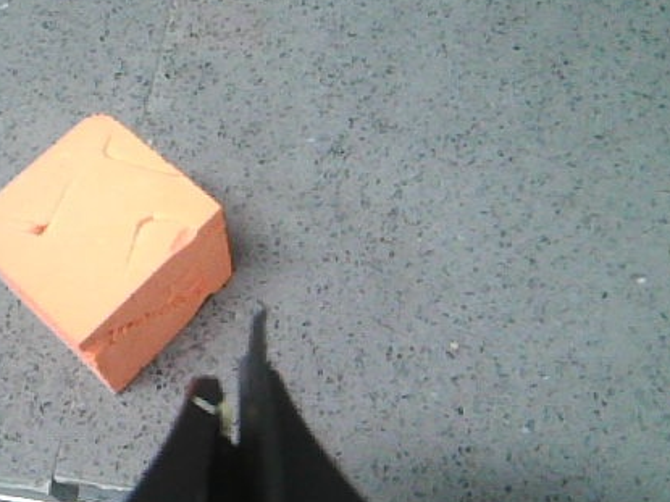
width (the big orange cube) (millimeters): 79
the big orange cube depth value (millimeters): 252
